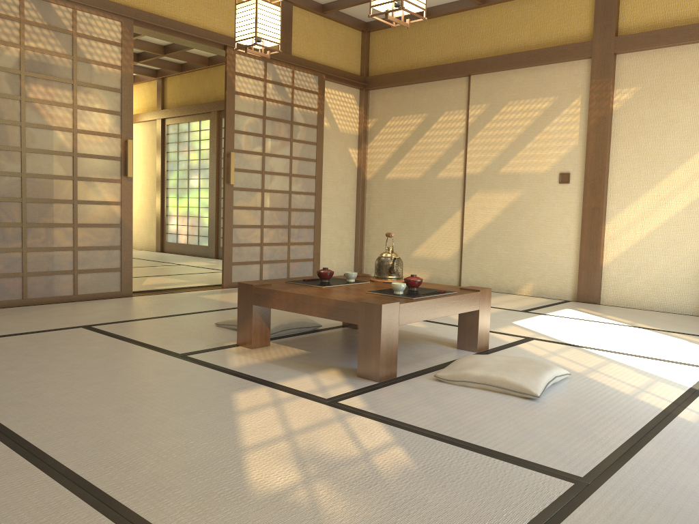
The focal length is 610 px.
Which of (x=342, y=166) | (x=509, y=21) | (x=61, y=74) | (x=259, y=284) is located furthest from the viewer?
(x=342, y=166)

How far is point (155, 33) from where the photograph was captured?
516cm

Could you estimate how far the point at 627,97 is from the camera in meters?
5.31

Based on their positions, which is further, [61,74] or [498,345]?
[61,74]

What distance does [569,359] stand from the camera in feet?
10.7

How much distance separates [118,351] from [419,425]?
172cm

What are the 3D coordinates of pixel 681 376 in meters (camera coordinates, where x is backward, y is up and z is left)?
(-2.95, -0.56, -1.62)

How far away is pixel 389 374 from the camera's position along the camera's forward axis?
8.96 feet

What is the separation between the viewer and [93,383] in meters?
2.54

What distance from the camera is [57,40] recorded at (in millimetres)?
4474

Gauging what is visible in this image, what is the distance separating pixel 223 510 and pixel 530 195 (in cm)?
506

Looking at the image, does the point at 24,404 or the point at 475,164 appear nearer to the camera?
the point at 24,404

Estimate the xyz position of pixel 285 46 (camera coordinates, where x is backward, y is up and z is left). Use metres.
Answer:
(-6.21, 2.21, 0.65)

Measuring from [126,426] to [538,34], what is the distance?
532 cm

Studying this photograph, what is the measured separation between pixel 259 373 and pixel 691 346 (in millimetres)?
2658

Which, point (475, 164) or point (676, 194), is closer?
point (676, 194)

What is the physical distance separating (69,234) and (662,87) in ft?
16.4

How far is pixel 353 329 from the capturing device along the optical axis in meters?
3.91

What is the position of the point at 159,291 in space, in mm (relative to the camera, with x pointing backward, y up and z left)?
(-5450, -267, 1712)

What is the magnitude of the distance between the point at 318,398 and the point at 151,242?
877cm

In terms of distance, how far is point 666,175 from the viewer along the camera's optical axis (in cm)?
513

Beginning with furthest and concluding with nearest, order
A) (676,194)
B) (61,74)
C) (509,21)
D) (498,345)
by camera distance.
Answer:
(509,21) → (676,194) → (61,74) → (498,345)

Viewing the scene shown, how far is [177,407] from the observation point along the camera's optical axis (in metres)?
2.26
